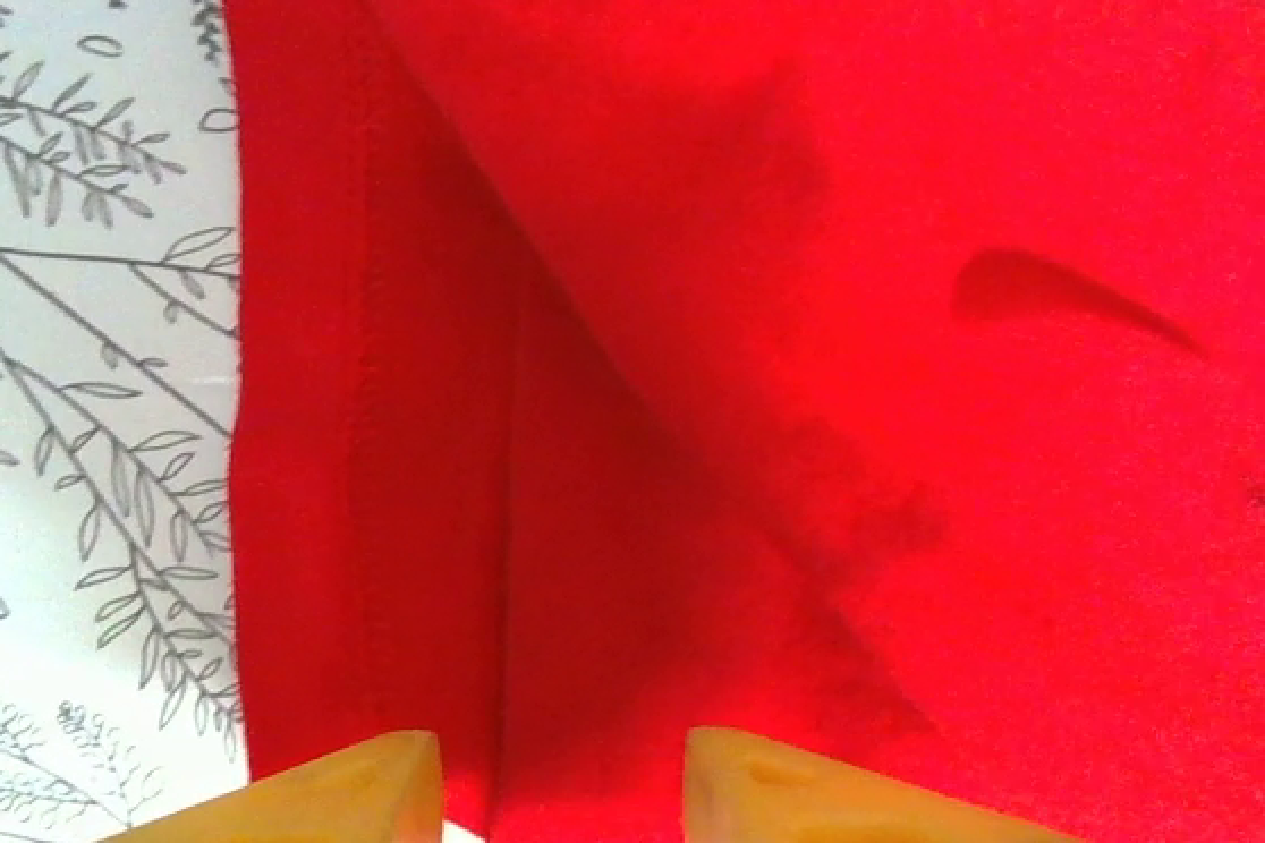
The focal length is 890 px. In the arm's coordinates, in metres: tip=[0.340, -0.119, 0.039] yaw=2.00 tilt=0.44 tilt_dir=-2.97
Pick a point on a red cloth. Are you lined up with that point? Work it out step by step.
Red cloth: pixel (753, 295)
Going straight down, the gripper lands at: (544, 705)
Gap right in the image ~ 0.028 m
Gap up in the image ~ 0.053 m
Image right, in the arm's axes = (cos(yaw), sin(yaw)) = (cos(2.00), sin(2.00)) = (-0.416, 0.909)
Image up, in the arm's axes = (-sin(yaw), cos(yaw)) = (-0.909, -0.416)
Move = gap right * image right + gap up * image up = 0.028 * (-0.416, 0.909) + 0.053 * (-0.909, -0.416) = (-0.060, 0.003) m
New position = tip + move = (0.340, -0.119) + (-0.060, 0.003) = (0.280, -0.116) m
Length of the move = sqrt((-0.060)**2 + 0.003**2) = 0.060 m
Lined up (within 0.02 m)? 0.060 >= 0.02, so no
